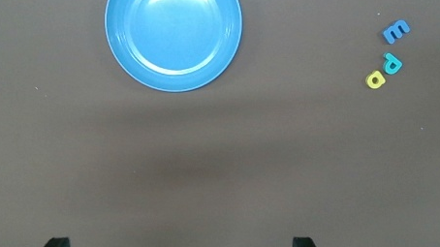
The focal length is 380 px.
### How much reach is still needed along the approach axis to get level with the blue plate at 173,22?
0.405 metres

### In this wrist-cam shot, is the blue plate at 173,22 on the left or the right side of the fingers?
left

